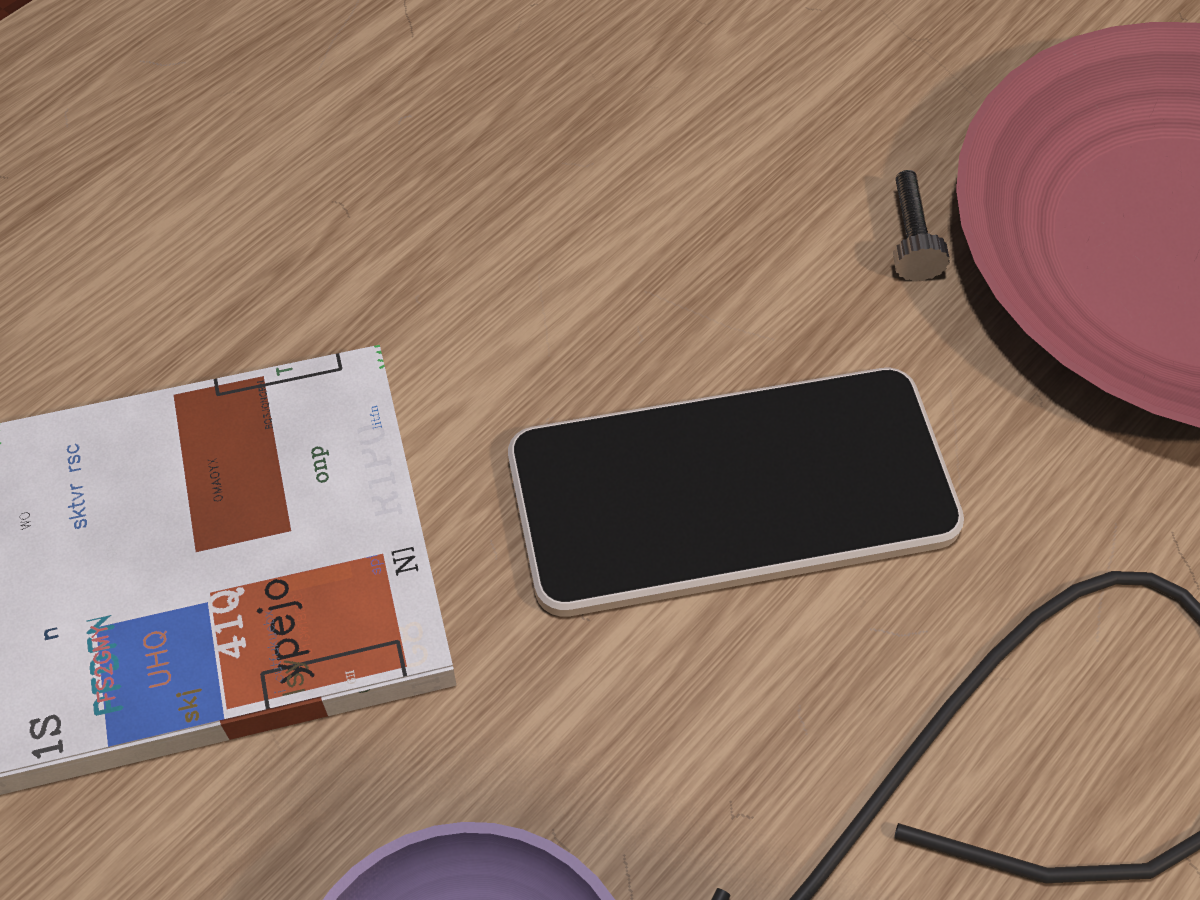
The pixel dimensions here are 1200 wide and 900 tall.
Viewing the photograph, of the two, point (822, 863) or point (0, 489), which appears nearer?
point (822, 863)

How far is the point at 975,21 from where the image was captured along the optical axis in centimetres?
61.1

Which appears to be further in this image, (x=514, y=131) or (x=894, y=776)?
(x=514, y=131)

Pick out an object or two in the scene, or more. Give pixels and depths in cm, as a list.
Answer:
- phone (730, 490): 49.0 cm

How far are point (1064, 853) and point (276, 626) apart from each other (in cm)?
24.3

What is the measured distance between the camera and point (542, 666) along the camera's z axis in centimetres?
46.7

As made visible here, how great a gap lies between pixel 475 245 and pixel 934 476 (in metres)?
0.18

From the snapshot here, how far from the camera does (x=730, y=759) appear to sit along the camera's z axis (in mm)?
452

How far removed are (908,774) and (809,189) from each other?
227 mm

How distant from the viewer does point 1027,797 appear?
447 millimetres

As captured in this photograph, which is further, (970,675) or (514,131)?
(514,131)

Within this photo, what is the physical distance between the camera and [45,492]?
48.0 centimetres

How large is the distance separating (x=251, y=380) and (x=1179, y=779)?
319mm

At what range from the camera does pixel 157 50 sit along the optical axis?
1.963 ft

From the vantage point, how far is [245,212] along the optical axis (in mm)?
557

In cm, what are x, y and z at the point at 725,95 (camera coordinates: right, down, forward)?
(4.9, -13.9, 58.9)

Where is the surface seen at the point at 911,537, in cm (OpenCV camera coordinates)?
(10.0, 2.8, 48.2)

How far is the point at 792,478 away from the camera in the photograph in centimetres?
49.3
